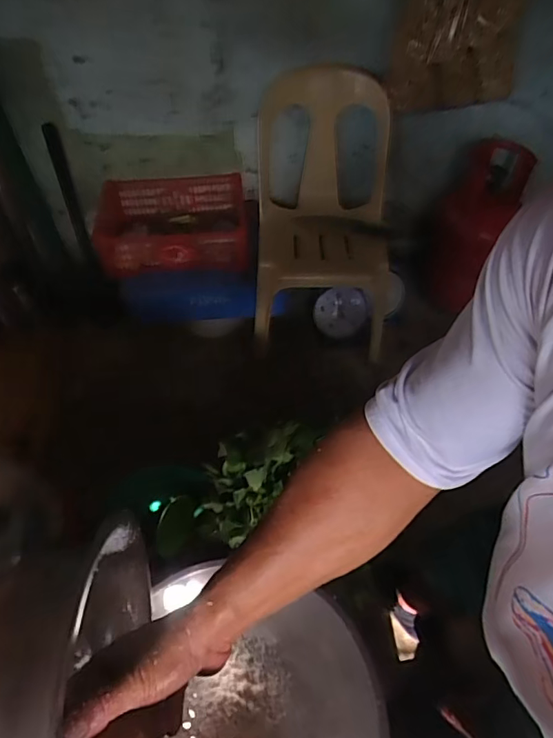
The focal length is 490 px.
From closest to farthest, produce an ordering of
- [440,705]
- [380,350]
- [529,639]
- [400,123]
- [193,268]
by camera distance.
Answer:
[529,639]
[440,705]
[400,123]
[193,268]
[380,350]

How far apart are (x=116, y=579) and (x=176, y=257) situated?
105.6cm

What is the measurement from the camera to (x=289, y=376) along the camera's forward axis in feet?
5.830

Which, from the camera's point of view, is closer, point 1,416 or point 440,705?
point 440,705

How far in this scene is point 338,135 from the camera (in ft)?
4.383

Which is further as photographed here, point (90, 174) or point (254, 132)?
point (90, 174)

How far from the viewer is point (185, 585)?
2.842 feet

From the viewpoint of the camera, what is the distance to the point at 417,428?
0.384 metres

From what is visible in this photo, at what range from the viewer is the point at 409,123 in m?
1.244

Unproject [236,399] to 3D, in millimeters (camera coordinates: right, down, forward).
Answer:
(-150, 111, 1824)

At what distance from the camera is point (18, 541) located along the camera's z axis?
921mm

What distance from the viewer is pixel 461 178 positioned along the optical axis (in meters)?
1.398

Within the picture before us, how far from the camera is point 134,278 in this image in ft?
4.887

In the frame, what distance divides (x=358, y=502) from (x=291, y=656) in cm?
61.0

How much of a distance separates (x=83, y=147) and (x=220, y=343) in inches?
29.63

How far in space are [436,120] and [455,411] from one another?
116.5 cm

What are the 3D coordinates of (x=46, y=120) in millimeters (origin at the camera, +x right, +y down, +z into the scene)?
(-682, -737, 1459)

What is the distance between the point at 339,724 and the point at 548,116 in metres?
1.517

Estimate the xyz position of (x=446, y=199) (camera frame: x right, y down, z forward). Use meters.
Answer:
(0.496, -0.494, 1.436)

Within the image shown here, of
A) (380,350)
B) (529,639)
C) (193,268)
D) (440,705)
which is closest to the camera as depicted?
(529,639)

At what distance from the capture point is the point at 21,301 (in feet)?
5.404

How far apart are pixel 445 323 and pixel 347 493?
53.81 inches
